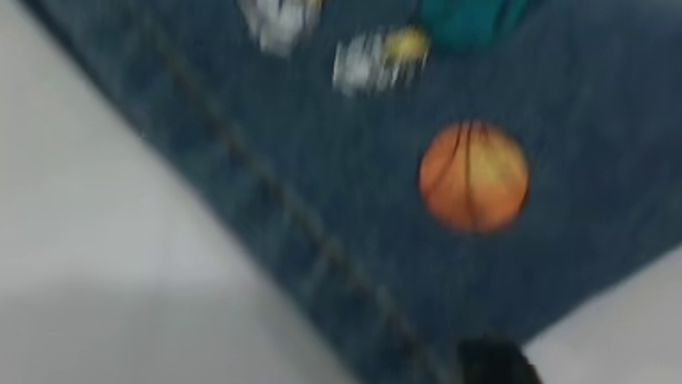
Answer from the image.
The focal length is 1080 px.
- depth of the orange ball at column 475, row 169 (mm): 278
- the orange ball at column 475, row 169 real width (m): 0.028
